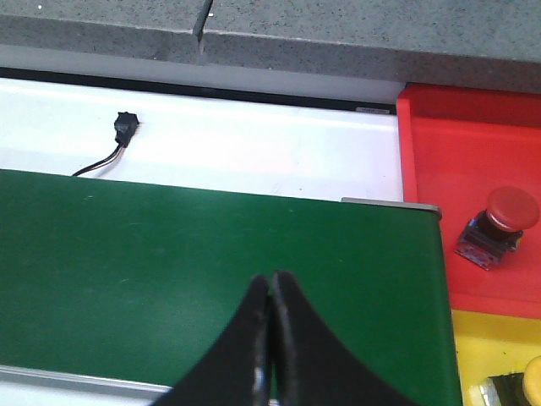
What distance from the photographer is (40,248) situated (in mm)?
310

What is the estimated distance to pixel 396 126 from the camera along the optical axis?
47.6 centimetres

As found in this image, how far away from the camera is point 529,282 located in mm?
369

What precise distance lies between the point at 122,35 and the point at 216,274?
277 mm

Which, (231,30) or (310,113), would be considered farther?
(310,113)

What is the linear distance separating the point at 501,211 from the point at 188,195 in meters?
0.24

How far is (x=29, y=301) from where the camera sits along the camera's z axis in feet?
0.95

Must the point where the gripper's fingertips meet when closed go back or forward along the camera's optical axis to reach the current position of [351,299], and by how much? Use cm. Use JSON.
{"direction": "forward", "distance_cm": 17.5}

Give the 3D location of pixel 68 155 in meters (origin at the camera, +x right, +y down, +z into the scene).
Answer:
(-0.212, -0.041, 0.445)

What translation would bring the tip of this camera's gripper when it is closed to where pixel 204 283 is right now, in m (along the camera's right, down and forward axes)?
(-0.048, 0.032, 0.180)

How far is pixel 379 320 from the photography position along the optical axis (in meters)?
0.28

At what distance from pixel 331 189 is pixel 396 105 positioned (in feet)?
0.40

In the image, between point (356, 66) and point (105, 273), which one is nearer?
point (105, 273)

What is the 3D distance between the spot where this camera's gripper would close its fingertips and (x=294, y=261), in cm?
19.1

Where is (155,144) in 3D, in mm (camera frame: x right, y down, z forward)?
(-123, -54, 456)

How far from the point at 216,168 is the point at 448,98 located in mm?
260

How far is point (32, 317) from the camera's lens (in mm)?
282

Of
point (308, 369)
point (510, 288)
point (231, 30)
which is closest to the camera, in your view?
point (308, 369)

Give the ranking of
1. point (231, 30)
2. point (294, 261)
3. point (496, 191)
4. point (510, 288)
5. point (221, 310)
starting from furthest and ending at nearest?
1. point (231, 30)
2. point (510, 288)
3. point (496, 191)
4. point (294, 261)
5. point (221, 310)

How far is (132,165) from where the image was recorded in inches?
17.26

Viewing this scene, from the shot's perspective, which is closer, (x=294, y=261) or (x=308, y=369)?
(x=308, y=369)

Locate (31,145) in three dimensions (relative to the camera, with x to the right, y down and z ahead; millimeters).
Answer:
(-254, -51, 451)

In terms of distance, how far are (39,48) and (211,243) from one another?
330 mm

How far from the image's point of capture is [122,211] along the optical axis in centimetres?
32.7

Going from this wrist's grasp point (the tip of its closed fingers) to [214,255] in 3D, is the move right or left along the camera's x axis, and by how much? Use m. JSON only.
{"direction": "left", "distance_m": 0.043}

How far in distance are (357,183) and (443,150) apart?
0.350 feet

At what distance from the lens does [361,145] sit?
1.508ft
